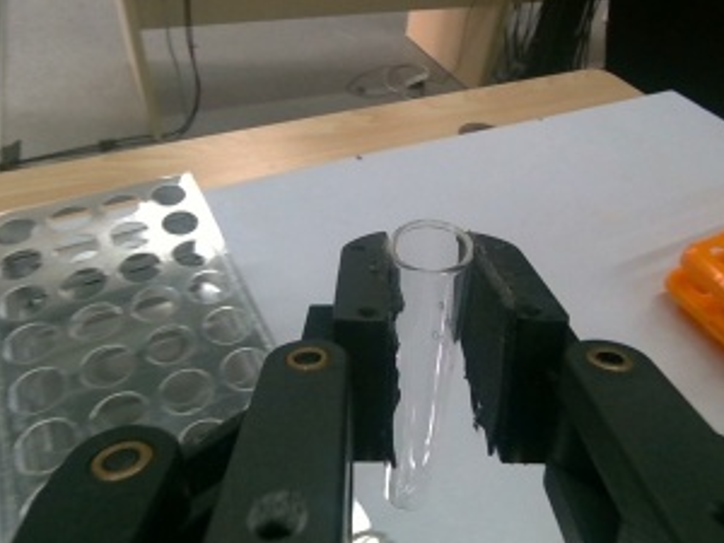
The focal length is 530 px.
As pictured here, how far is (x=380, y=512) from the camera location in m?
0.243

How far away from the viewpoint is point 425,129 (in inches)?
20.35

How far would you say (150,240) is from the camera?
0.249m

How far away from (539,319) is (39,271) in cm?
22.6

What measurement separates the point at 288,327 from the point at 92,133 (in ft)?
5.129

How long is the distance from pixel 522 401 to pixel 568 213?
0.360 metres

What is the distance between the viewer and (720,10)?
1044 millimetres

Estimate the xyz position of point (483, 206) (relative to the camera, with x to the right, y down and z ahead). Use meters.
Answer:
(0.095, -0.051, 0.408)

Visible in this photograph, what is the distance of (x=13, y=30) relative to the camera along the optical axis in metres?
2.046

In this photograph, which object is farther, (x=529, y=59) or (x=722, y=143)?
(x=529, y=59)

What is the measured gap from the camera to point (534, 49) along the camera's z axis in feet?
4.777

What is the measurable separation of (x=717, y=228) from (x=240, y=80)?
176.3 centimetres

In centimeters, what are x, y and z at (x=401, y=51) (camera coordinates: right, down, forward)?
(16.6, -91.4, 217.3)

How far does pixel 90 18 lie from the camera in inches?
85.43

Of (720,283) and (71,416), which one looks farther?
(720,283)

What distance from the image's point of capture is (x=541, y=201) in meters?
0.417

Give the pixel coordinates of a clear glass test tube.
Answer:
(428, 331)

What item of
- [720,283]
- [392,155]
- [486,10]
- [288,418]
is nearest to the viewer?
[288,418]
